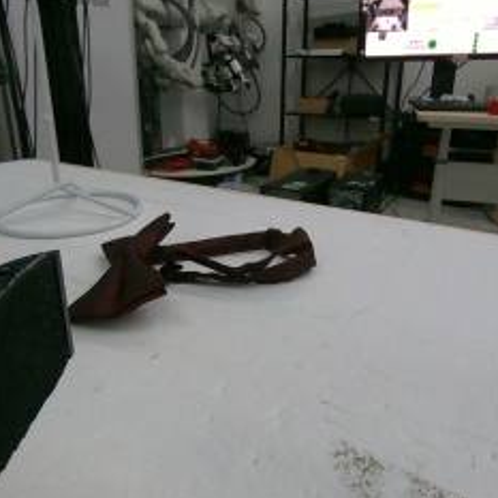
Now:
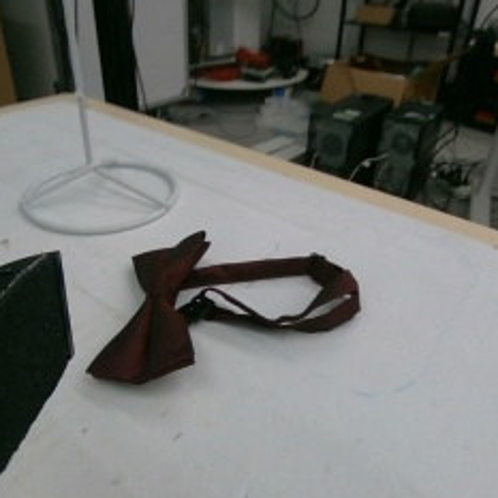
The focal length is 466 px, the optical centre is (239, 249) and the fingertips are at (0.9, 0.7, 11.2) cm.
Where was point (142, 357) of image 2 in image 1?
[116, 297]
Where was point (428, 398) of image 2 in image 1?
[384, 316]
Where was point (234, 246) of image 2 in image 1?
[196, 236]
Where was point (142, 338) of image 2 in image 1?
[115, 284]
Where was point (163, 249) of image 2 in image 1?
[130, 235]
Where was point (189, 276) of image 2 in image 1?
[156, 250]
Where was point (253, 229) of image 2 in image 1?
[213, 226]
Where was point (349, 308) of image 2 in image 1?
[305, 261]
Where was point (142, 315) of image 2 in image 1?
[114, 269]
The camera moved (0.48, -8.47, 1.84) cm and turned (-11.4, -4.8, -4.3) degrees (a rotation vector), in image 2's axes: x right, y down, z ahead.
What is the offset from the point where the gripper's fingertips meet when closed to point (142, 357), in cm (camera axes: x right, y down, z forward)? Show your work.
Same point in image 1: (116, 297)
Lens distortion: small
Without the rotation = (116, 297) rotated by (11.4, 4.8, 4.3) degrees = (157, 196)
Disparity in y = 196 - 357 = -161 px
Pixels from centre = 196 - 249 = -53 px
Depth = (focal length * move down - pixels from centre * move ahead) / disparity = (466 * (-8.47) - (-53) * 1.84) / (-161) = (-3947.02 - (-97.52)) / (-161) = -3849.5 / (-161) = 23.9 cm
Right of the camera = (x - centre x) * depth / focal length = (142 - 239) * 23.9 / 466 = -5.0 cm
Down from the camera = (y - centre y) * depth / focal length = (357 - 249) * 23.9 / 466 = 5.5 cm
From the fingertips = (right, down, depth) - fingertips = (-5.0, 5.5, 23.9) - (0.9, 0.7, 11.2) = (-5.9, 4.8, 12.7) cm
Would the fingertips close on that exact spot? no
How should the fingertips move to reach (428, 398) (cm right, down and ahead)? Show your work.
Same point in image 1: (384, 316)
Lens distortion: small
Without the rotation = (384, 316) rotated by (11.4, 4.8, 4.3) degrees = (424, 236)
Disparity in y = 236 - 398 = -162 px
Pixels from centre = 236 - 249 = -13 px
Depth = (focal length * move down - pixels from centre * move ahead) / disparity = (466 * (-8.47) - (-13) * 1.84) / (-162) = (-3947.02 - (-23.92)) / (-162) = -3923.1 / (-162) = 24.2 cm
Right of the camera = (x - centre x) * depth / focal length = (428 - 239) * 24.2 / 466 = 9.8 cm
Down from the camera = (y - centre y) * depth / focal length = (398 - 249) * 24.2 / 466 = 7.7 cm
From the fingertips = (right, down, depth) - fingertips = (9.8, 7.7, 24.2) - (0.9, 0.7, 11.2) = (8.9, 7.0, 13.0) cm
Would the fingertips close on that exact spot? no
